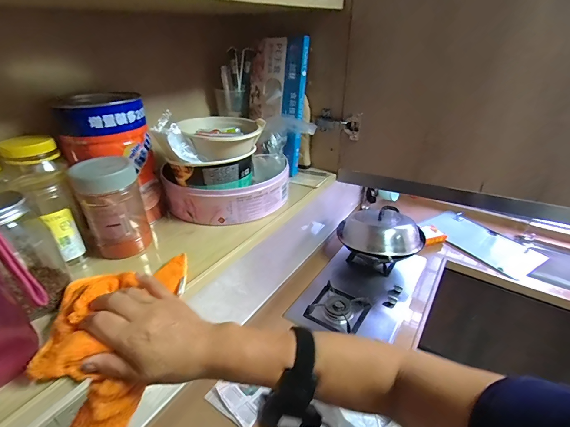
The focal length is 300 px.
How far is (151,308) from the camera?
0.332 metres

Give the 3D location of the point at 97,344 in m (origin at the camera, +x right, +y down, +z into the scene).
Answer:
(-0.184, 0.128, 0.295)

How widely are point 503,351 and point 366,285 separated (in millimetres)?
1373

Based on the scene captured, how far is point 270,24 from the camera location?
623mm

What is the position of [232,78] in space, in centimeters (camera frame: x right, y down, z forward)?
(-11.6, -30.1, 67.1)

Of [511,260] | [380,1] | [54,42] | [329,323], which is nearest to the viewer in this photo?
[54,42]

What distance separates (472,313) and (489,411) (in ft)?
7.659

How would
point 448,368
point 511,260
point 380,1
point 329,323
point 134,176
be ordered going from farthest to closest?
point 511,260 > point 329,323 > point 380,1 > point 134,176 > point 448,368

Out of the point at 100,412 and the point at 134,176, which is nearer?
the point at 100,412

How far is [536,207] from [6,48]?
35.41 inches

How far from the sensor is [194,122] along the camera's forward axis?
56.9 cm

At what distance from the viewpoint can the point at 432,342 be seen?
7.929 ft

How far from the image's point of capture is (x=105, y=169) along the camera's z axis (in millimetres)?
402

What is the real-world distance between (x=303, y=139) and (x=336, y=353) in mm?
500

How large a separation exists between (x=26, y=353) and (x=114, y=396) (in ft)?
0.357

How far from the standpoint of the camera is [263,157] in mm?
619

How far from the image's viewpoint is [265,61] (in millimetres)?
656

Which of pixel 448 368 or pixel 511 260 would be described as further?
pixel 511 260

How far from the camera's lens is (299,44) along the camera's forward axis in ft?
1.989

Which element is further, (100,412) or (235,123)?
(235,123)

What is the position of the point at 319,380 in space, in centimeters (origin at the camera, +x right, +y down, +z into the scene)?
(3.7, 17.6, 31.8)

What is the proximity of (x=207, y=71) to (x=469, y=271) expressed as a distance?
1676 mm

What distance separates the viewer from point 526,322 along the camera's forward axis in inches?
77.54
